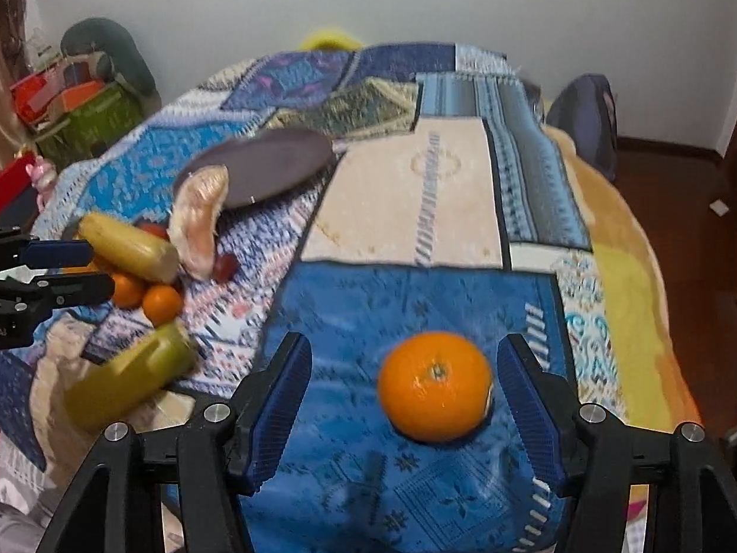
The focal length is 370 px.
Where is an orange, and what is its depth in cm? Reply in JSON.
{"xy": [434, 387], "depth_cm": 17.5}
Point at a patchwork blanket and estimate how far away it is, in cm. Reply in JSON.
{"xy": [447, 216], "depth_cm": 32.1}
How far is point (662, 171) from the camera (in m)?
1.423
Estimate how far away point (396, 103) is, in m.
0.529
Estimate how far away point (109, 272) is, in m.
0.260
